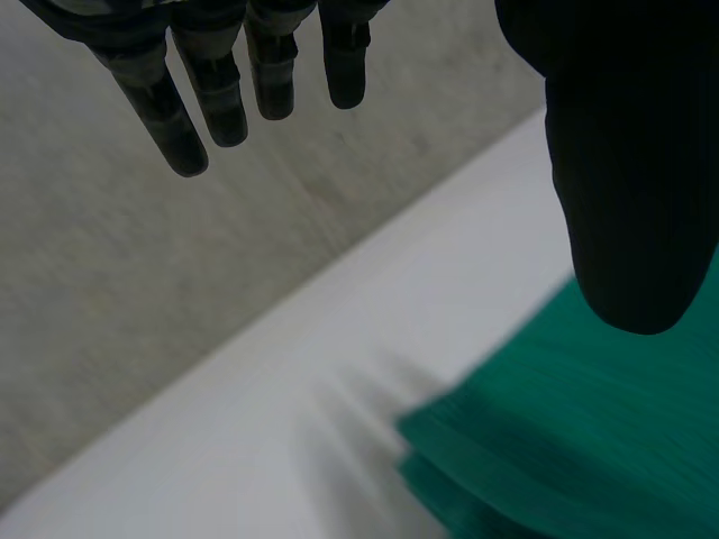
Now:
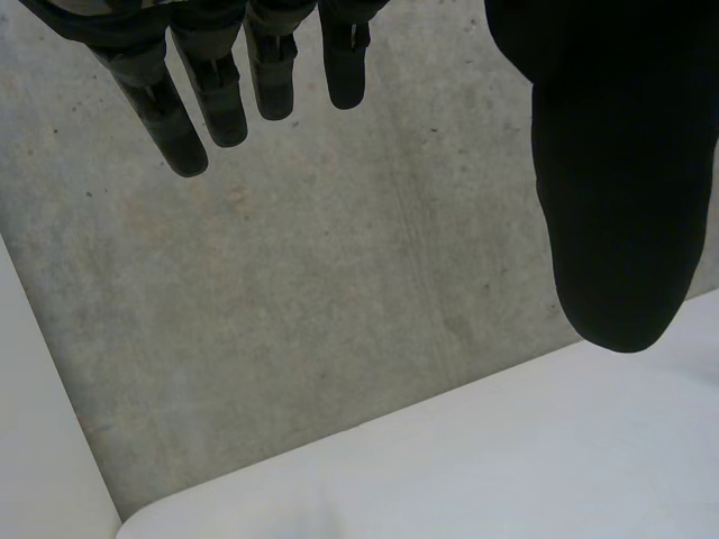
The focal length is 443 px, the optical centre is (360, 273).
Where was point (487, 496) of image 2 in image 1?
[369, 325]
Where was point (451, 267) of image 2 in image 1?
[292, 123]
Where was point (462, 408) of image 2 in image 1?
[347, 268]
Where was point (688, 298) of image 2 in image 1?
hidden
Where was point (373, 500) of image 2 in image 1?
[254, 382]
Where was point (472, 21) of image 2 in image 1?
out of view
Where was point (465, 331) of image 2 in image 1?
[333, 192]
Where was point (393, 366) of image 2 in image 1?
[264, 252]
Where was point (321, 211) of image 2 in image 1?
[108, 89]
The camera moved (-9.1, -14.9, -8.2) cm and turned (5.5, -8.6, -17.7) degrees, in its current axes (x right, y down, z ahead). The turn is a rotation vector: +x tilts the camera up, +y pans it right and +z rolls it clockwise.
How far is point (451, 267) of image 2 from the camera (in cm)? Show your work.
Same point in image 1: (292, 123)
Lens distortion: small
With the camera's turn undone = (292, 123) rotated by (-5.5, 8.6, 17.7) degrees = (400, 166)
Disparity in y = 166 - 267 = -101 px
Pixels from centre = 166 - 273 = -107 px
Depth = (focal length * move down - pixels from centre * move ahead) / disparity = (443 * (-14.9) - (-107) * (-8.2)) / (-101) = (-6600.7 - 877.4) / (-101) = -7478.1 / (-101) = 74.0 cm
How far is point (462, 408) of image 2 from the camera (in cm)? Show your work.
Same point in image 1: (347, 268)
Lens distortion: small
With the camera's turn undone = (347, 268) rotated by (-5.5, 8.6, 17.7) degrees = (408, 317)
Disparity in y = 317 - 408 = -91 px
Pixels from centre = 317 - 273 = 44 px
Depth = (focal length * move down - pixels from centre * move ahead) / disparity = (443 * (-14.9) - 44 * (-8.2)) / (-91) = (-6600.7 - (-360.8)) / (-91) = -6239.9 / (-91) = 68.6 cm
